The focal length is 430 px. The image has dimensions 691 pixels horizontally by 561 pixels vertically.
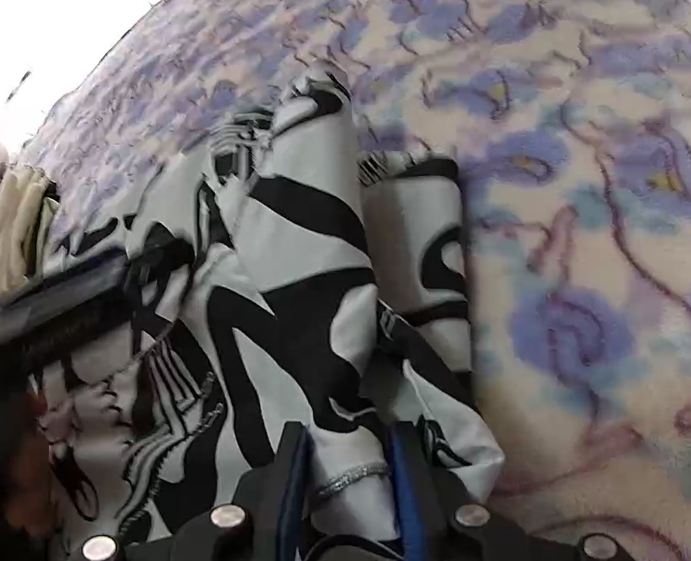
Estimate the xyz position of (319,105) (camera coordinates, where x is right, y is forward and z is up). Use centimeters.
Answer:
(-1.0, 16.4, 7.1)

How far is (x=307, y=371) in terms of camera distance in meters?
0.128

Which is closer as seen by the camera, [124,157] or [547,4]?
[547,4]

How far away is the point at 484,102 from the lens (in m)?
0.224

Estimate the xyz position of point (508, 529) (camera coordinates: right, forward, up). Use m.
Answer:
(0.030, 0.064, -0.044)

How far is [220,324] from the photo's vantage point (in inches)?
6.39

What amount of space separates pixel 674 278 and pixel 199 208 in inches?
8.39

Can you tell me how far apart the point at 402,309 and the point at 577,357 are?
0.233ft

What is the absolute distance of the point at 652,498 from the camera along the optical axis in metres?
0.094

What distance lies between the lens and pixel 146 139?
18.48 inches

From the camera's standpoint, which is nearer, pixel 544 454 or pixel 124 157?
pixel 544 454

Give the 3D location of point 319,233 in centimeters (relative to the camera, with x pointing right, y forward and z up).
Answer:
(-0.9, 14.5, 1.6)

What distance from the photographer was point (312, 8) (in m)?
0.399

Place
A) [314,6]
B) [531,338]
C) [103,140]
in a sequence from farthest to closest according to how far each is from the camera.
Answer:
[103,140] > [314,6] > [531,338]

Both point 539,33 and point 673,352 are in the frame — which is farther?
point 539,33

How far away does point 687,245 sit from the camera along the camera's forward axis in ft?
0.420

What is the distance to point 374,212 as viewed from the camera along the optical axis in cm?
19.9

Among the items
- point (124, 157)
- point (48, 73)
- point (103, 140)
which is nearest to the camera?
point (124, 157)

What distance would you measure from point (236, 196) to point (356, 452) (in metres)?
0.125

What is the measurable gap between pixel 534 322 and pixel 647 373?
48 mm

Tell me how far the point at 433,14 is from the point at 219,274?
0.265 metres

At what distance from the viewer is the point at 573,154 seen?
0.177 meters

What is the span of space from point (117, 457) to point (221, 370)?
7.7cm
